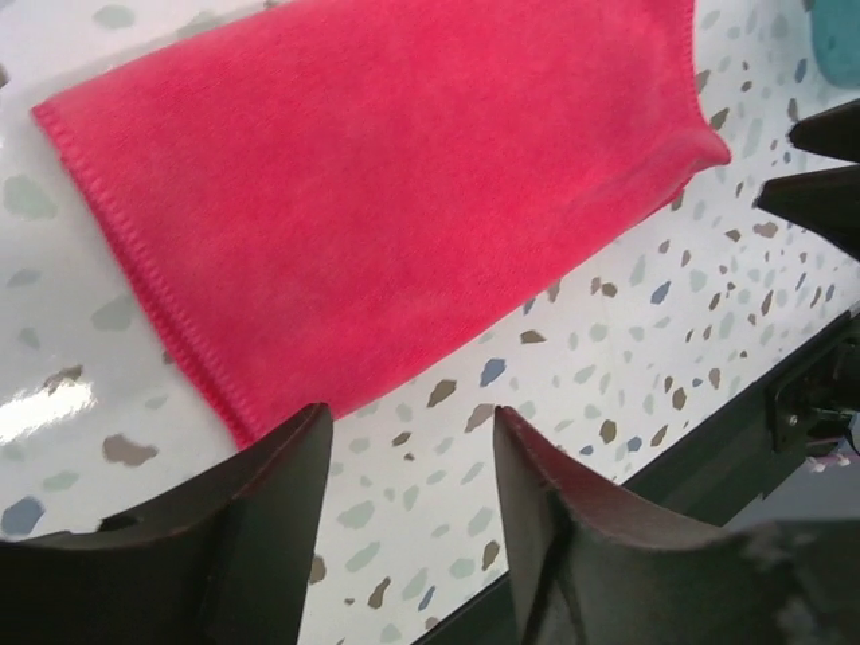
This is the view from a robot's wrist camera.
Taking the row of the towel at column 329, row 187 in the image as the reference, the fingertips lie below it.
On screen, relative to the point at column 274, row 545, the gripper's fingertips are higher.
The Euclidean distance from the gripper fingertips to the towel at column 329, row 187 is 4.3 inches.
